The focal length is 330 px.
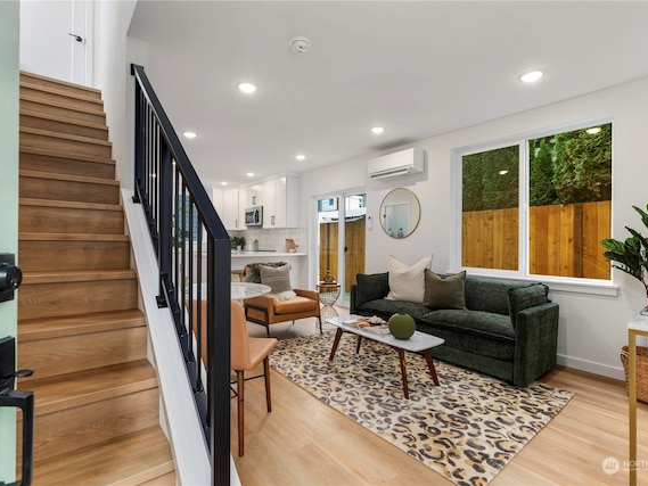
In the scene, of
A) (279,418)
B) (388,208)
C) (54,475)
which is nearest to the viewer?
(54,475)

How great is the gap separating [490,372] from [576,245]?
1.56m

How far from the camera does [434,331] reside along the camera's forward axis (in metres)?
3.29

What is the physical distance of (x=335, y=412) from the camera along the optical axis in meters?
2.29

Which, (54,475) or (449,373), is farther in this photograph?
(449,373)

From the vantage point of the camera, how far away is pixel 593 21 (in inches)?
80.0

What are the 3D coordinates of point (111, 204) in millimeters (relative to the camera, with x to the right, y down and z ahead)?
(-1375, -251, 2122)

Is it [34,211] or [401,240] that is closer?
[34,211]

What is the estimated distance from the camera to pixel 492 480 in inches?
65.1

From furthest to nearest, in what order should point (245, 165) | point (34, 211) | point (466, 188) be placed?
point (245, 165)
point (466, 188)
point (34, 211)

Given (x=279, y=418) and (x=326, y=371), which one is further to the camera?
(x=326, y=371)

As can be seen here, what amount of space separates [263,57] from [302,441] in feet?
8.61

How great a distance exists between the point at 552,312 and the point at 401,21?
107 inches

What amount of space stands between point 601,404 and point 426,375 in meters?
1.24

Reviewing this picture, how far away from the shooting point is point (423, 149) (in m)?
4.36

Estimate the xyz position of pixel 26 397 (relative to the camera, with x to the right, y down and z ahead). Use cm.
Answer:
(-46, 24, 51)

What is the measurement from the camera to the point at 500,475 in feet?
5.55

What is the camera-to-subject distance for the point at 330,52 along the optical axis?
2.37 metres

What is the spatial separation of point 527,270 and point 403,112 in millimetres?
2148

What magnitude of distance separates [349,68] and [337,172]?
10.2ft

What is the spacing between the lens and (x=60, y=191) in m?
1.96

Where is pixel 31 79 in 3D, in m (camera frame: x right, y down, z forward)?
(-2.37, -1.33, 2.66)

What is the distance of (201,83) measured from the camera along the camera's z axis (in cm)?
287
